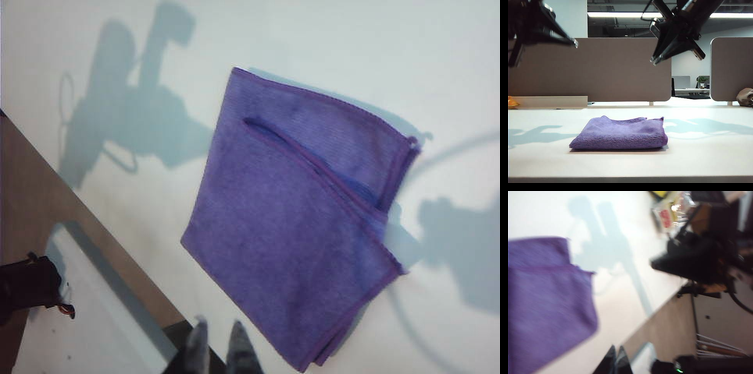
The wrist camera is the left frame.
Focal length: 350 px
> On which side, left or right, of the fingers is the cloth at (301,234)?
Right.
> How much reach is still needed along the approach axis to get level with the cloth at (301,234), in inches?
Around 4.9 in forward.
